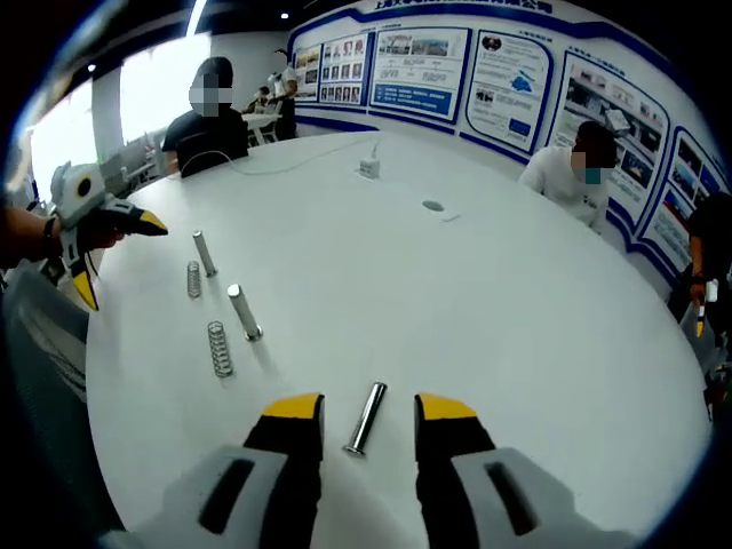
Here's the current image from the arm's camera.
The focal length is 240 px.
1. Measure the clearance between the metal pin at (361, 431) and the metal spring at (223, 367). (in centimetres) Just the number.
10.9
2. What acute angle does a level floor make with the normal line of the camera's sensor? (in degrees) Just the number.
42
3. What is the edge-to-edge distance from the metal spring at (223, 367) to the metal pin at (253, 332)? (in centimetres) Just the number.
2.0
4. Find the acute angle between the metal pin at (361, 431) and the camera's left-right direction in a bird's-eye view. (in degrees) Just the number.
72
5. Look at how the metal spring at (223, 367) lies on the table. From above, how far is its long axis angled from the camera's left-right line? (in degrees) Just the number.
57
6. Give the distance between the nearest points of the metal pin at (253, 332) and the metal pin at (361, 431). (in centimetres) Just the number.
10.6
